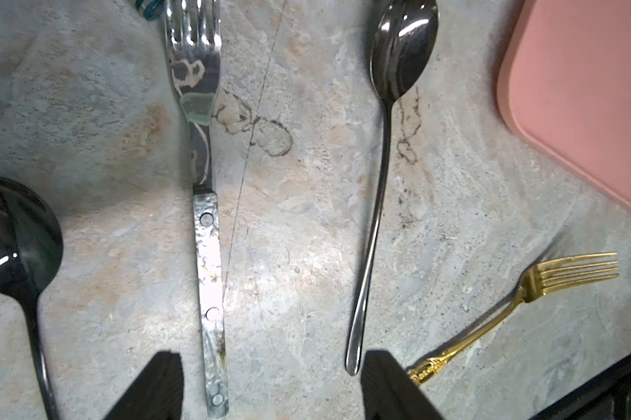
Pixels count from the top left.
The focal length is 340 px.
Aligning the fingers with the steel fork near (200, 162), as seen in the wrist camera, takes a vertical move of 2.1 centimetres up.
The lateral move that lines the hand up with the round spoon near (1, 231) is 10.0 centimetres left.
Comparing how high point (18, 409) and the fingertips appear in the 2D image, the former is lower.
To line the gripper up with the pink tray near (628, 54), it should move 27.1 centimetres right and 5.0 centimetres up.
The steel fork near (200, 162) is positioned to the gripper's left.
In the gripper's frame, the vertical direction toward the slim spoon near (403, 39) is up.
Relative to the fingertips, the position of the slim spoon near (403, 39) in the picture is higher.
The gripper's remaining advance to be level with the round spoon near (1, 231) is 3.8 centimetres.
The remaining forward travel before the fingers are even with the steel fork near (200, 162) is 8.2 centimetres.
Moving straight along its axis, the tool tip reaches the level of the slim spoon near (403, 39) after 11.5 centimetres.
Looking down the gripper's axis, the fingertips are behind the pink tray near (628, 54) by 20.3 centimetres.
